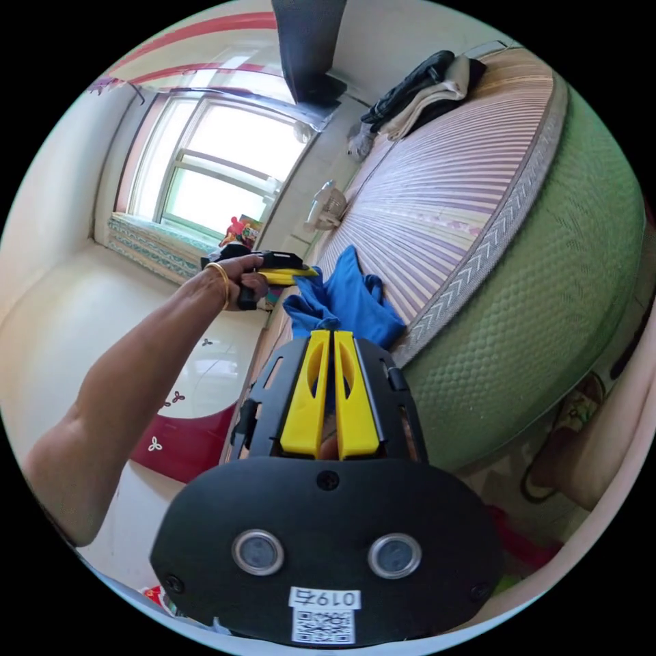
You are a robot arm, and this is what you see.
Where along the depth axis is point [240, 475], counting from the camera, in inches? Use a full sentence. The distance between the lens and point [240, 475] is 1.7 inches.
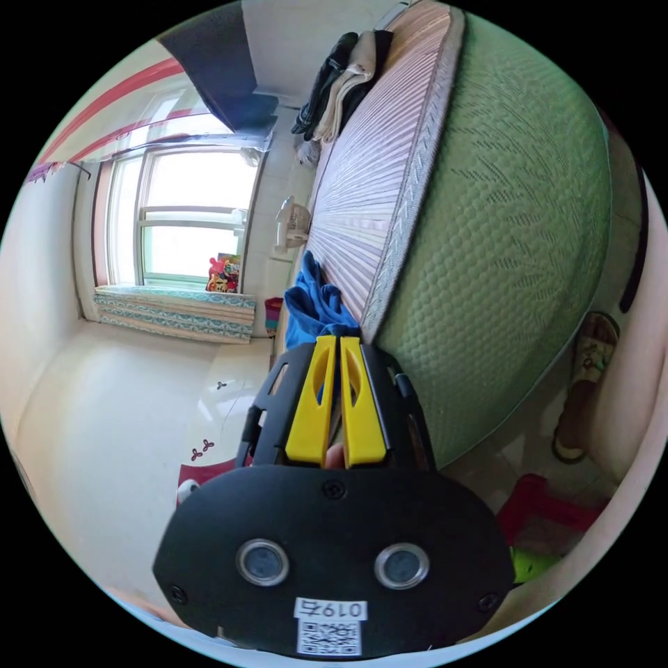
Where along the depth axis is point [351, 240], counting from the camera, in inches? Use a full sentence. The distance between the lens and point [351, 240] is 10.3 inches.
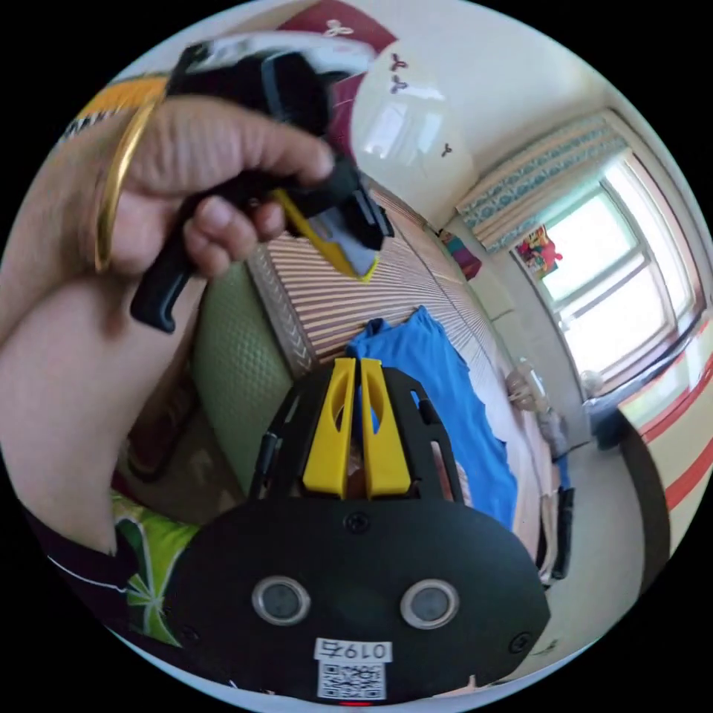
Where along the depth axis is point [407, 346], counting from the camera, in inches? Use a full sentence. The distance between the lens and point [407, 346] is 12.0 inches.
